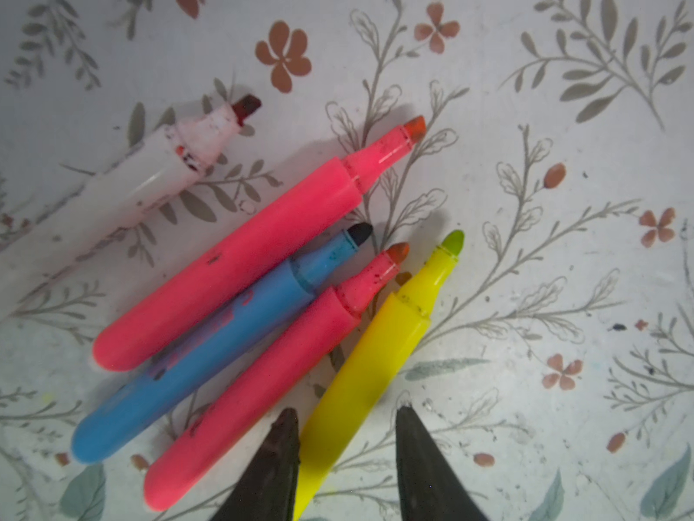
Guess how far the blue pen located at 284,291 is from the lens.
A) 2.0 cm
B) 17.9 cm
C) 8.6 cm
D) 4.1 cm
C
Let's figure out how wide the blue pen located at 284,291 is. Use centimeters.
1.5 cm
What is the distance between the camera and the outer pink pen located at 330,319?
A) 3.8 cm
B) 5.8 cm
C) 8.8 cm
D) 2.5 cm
C
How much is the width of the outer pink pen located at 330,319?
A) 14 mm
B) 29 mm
A
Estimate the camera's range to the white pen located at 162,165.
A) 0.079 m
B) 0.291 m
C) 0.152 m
A
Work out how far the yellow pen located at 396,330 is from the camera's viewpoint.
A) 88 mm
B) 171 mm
A
